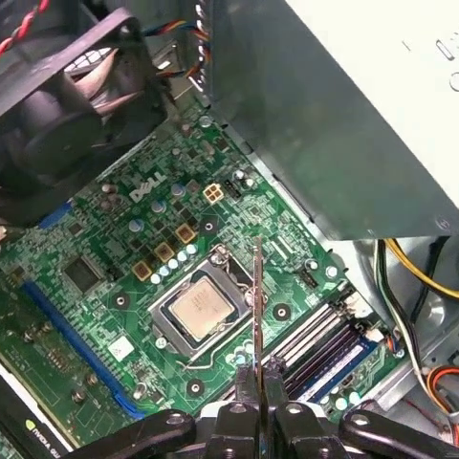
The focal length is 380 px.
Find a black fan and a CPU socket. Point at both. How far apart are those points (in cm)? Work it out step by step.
Black fan: pixel (35, 131), depth ≈ 13.5 cm
CPU socket: pixel (203, 308), depth ≈ 24.4 cm
Difference across the image ≈ 9.9 cm
Depth difference = 24.4 - 13.5 = 10.9 cm
Total distance = sqrt(difference across the image^2 + depth difference^2) = sqrt(9.9^2 + 10.9^2) = 14.7 cm
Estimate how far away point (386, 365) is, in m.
0.258
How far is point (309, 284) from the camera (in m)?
0.251
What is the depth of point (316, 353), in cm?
24.8
